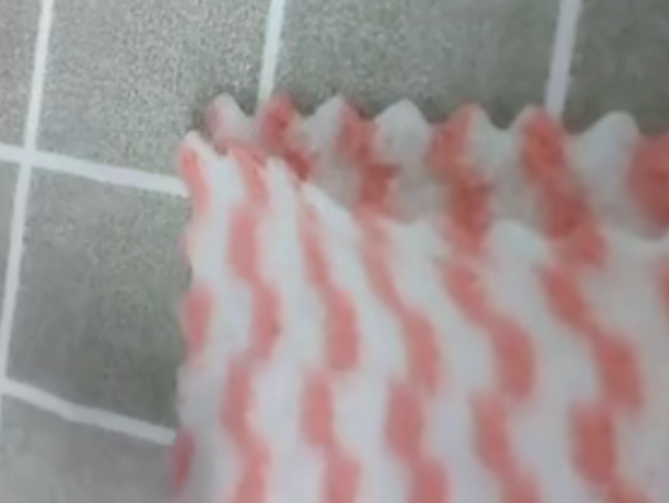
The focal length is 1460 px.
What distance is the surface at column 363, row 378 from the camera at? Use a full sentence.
The camera depth at the surface at column 363, row 378 is 20 cm.
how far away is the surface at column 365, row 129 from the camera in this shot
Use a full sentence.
The camera's distance to the surface at column 365, row 129 comes out to 21 cm.
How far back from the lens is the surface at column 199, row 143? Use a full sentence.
The camera depth at the surface at column 199, row 143 is 22 cm.
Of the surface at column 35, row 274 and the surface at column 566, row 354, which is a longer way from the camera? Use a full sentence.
Between the surface at column 35, row 274 and the surface at column 566, row 354, the more distant from the lens is the surface at column 35, row 274.
